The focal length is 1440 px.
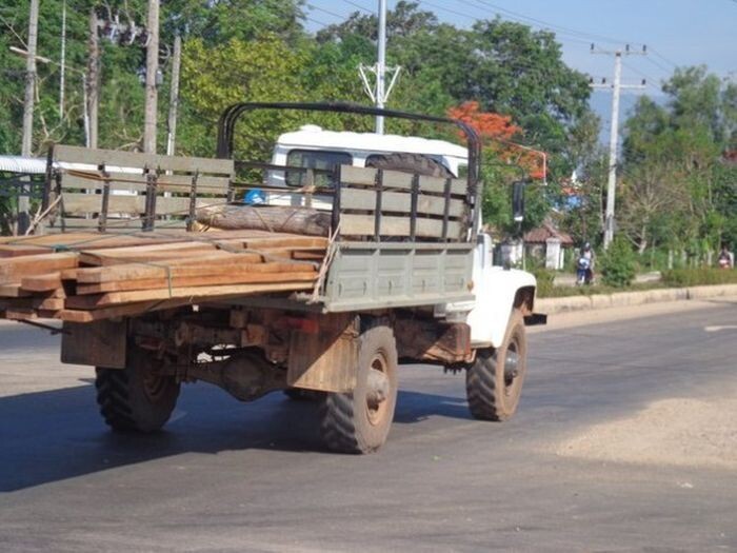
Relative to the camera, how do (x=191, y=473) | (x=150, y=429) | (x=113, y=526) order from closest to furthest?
(x=113, y=526)
(x=191, y=473)
(x=150, y=429)

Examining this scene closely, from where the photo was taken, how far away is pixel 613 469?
34.9 ft

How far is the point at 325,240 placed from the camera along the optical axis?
9.38 m

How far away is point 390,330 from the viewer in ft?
35.4

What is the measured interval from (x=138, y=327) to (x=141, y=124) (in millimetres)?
33081

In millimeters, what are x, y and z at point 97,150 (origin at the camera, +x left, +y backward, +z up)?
(1944, -10336, 906)

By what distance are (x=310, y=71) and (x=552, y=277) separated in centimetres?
865

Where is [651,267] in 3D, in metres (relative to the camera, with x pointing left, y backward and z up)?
(-11.72, -59.75, 0.39)

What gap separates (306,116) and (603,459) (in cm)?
2385

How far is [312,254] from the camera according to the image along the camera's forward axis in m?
9.20

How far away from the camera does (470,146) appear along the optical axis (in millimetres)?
11727

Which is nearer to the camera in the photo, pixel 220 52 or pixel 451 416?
pixel 451 416

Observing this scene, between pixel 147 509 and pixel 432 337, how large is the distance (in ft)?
13.2

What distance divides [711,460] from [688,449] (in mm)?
469

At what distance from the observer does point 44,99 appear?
40.8 m

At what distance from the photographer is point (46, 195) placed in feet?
32.8

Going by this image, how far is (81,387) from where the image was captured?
14273mm

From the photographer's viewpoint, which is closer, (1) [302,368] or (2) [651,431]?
(1) [302,368]

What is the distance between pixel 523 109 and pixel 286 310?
61504mm

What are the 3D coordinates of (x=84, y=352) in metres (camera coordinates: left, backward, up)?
(1.94, -9.84, -0.52)

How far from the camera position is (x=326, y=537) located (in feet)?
25.1

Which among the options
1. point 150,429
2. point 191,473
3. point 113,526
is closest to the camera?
point 113,526

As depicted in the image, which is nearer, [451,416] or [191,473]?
[191,473]
